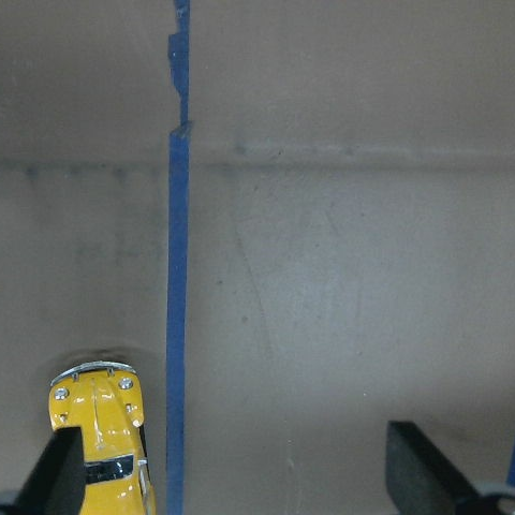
Measured from the fingertips, the car is 11.2 centimeters away.
